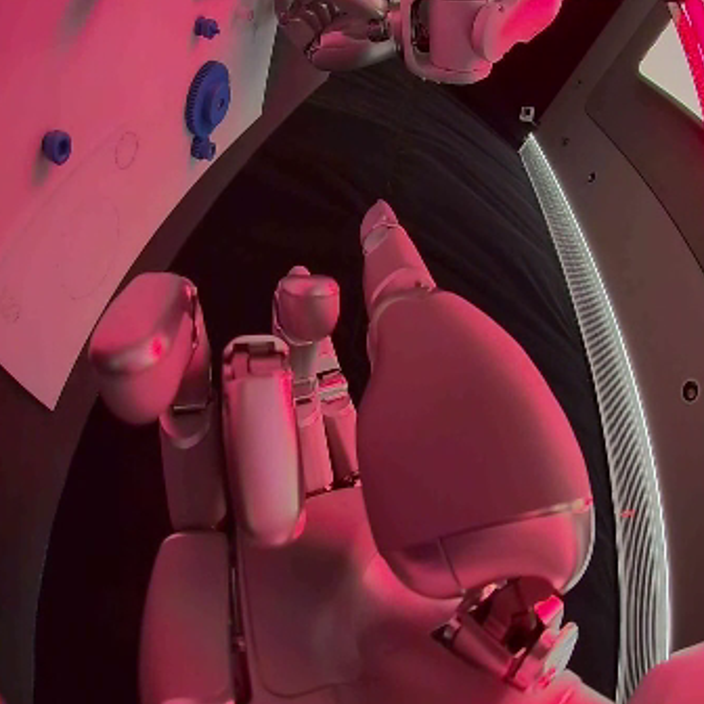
Depth to pixel (166, 235), please. Measure in inches.
10.3 inches

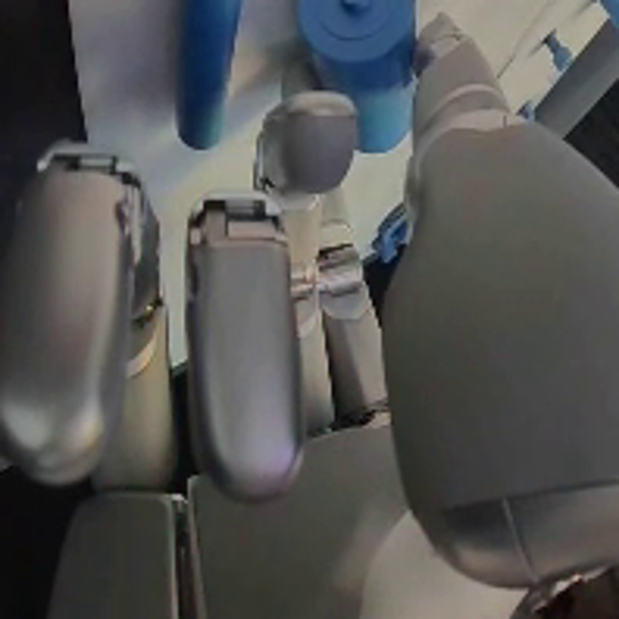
Depth to pixel (117, 114), please. Measure in inches.
4.3 inches

